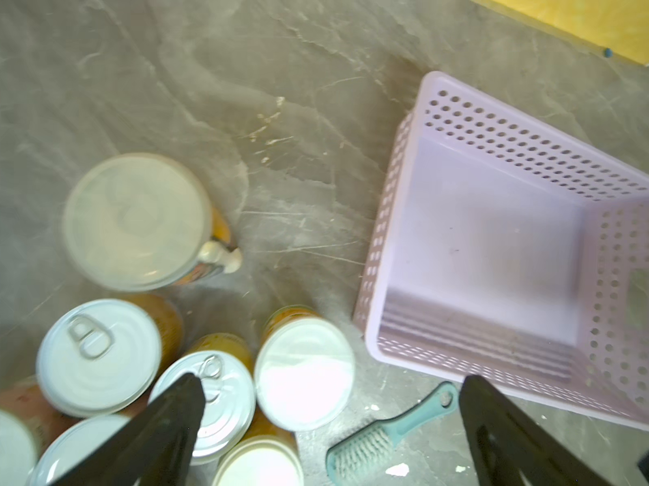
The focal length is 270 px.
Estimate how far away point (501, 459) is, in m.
0.08
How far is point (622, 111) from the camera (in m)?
0.44
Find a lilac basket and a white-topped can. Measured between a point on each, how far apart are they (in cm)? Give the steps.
Lilac basket: at (524, 237), depth ≈ 36.0 cm
White-topped can: at (99, 350), depth ≈ 19.4 cm
Gap in the image plane ≈ 43.1 cm
Depth gap = 36.0 − 19.4 = 16.6 cm
Straight-line distance = √(gap in the image plane² + depth gap²) = √(43.1² + 16.6²) = 46.2 cm
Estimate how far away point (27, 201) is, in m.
0.24
